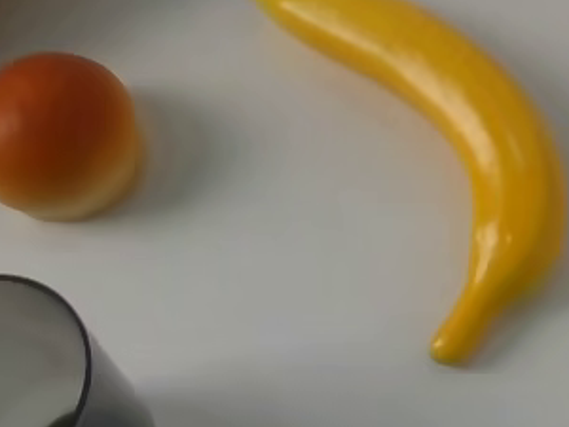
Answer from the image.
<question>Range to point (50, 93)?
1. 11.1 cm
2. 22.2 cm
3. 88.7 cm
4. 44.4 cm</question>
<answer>4</answer>
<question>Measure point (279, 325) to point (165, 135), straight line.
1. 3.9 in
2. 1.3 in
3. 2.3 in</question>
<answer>1</answer>
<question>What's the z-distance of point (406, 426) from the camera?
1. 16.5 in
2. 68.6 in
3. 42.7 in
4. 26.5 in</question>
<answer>1</answer>
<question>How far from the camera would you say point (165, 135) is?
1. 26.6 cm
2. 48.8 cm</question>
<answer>2</answer>
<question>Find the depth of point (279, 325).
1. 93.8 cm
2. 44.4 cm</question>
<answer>2</answer>
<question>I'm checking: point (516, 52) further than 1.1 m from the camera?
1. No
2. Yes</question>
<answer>1</answer>
